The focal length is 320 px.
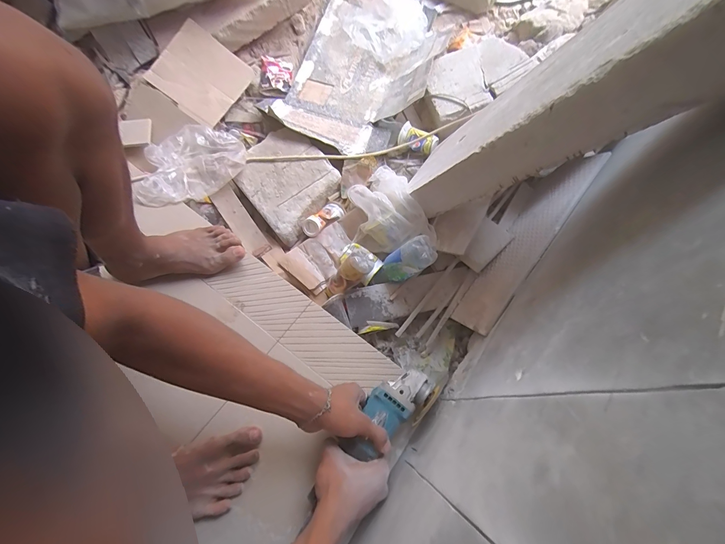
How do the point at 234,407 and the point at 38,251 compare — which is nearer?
the point at 38,251

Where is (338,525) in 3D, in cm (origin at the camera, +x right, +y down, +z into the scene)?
(-2.9, 30.4, 38.0)

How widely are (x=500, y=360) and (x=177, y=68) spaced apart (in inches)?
37.41

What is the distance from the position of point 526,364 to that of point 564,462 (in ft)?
0.484

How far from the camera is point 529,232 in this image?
603mm

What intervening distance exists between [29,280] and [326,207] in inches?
22.42

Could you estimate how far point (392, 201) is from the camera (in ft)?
2.145

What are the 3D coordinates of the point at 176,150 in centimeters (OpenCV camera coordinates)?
(-42.8, -27.8, 72.6)

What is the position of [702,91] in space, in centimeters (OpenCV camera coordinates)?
(27.0, -14.4, 25.2)

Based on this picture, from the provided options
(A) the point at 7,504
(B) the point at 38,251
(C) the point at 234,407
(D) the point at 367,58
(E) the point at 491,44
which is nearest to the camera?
(B) the point at 38,251

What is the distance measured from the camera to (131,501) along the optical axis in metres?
0.326

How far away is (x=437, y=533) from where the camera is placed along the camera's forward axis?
0.281 m

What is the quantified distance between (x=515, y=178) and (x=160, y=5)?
0.876 metres

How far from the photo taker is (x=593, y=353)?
0.808 feet

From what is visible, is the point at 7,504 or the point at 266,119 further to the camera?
the point at 266,119

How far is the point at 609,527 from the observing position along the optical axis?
0.147 metres

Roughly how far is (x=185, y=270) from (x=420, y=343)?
0.493 metres

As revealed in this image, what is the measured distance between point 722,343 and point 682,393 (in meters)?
0.032

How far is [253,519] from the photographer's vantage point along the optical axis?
1.573 ft

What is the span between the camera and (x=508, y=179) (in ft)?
1.469

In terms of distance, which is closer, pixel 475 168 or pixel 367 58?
pixel 475 168

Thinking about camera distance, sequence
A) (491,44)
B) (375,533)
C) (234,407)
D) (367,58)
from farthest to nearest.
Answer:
(367,58) > (491,44) > (234,407) > (375,533)

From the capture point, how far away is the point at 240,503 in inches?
19.33
